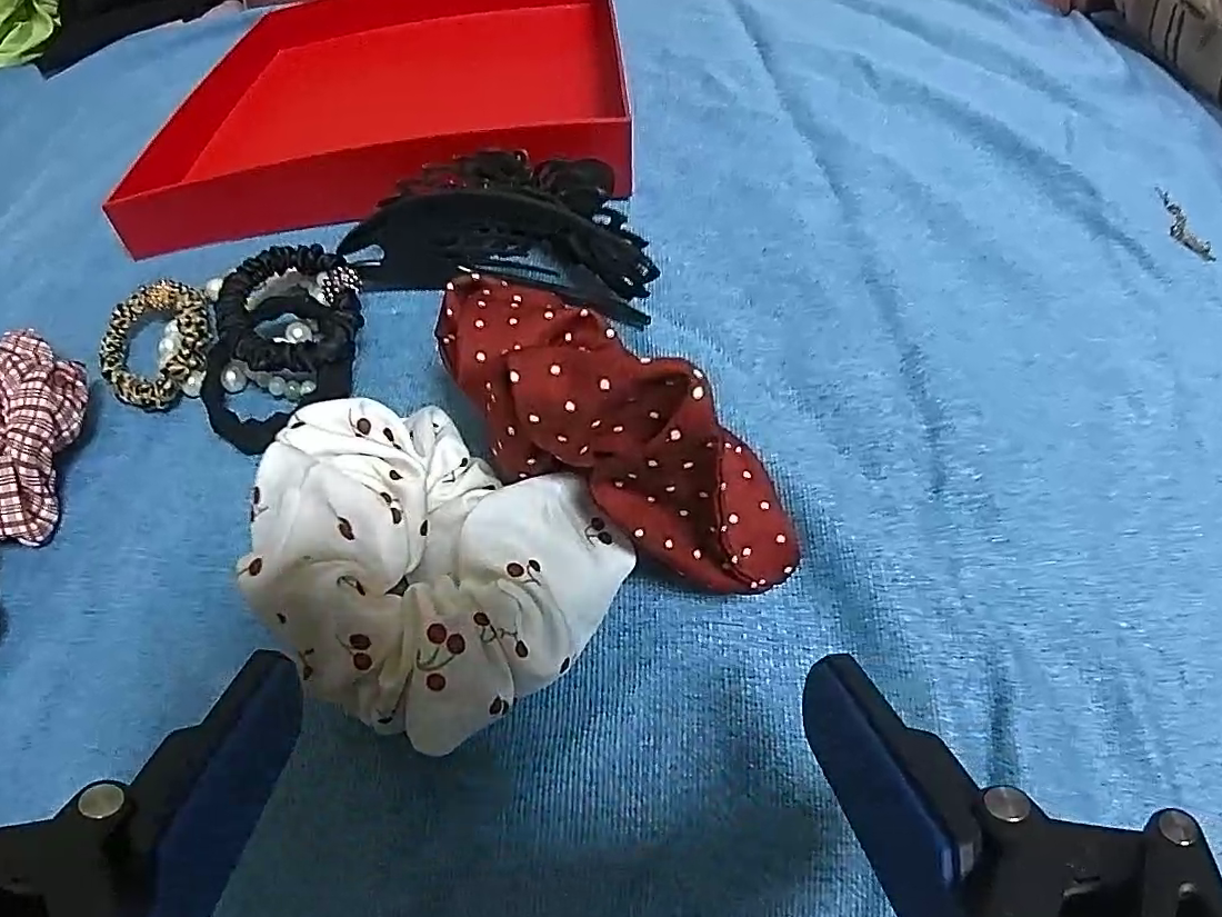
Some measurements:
Find the depth of the white scrunchie. Reply in plain English.
Answer: It's 129 millimeters away.
Grasp planning: width of the white scrunchie? Reply in plain English.
Answer: Around 73 millimeters, I'd say.
